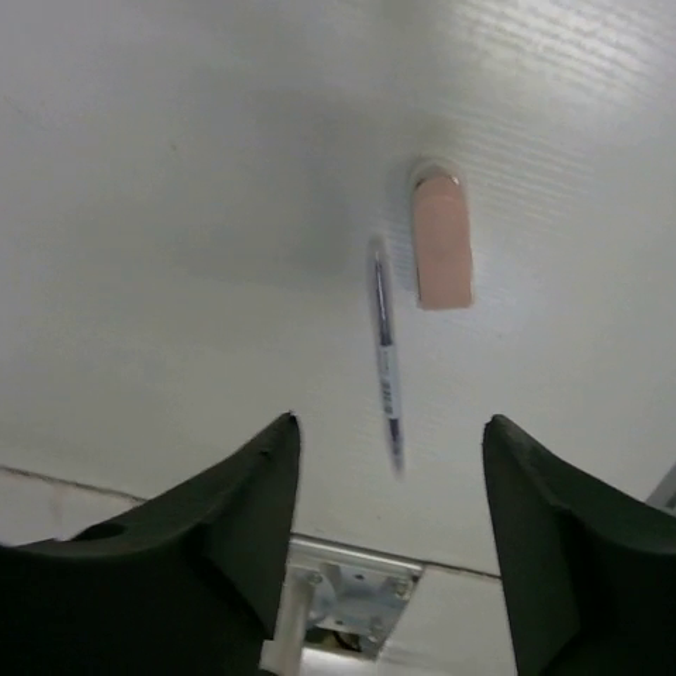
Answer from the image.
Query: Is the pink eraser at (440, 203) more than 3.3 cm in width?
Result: no
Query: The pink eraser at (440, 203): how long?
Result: 5.8 cm
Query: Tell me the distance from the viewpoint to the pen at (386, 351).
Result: 29.5 cm
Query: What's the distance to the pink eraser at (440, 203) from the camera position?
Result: 21.5 cm
